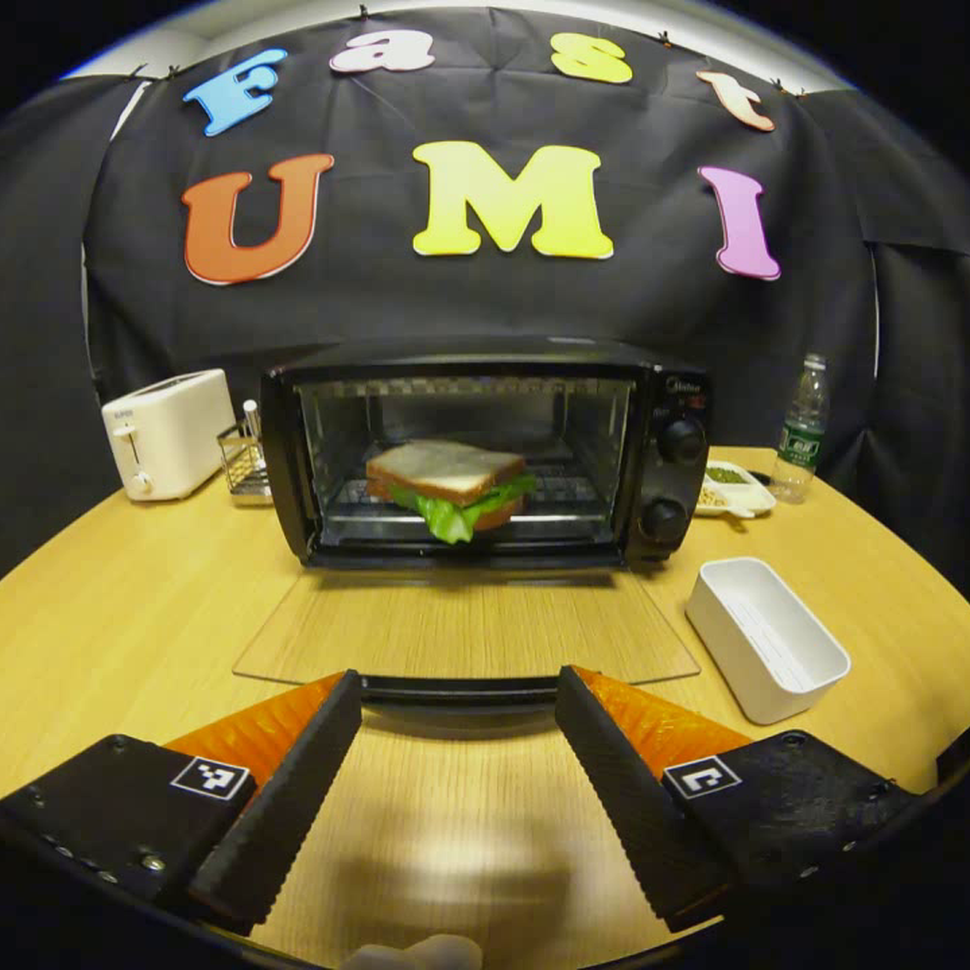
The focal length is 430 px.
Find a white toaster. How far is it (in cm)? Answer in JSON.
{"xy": [166, 422], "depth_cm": 43.1}
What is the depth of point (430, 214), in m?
0.546
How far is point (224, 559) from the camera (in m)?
0.361
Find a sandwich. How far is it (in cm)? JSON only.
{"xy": [460, 482], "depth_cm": 32.4}
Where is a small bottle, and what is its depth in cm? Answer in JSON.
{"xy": [807, 412], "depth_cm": 38.6}
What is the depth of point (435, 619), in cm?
29.7
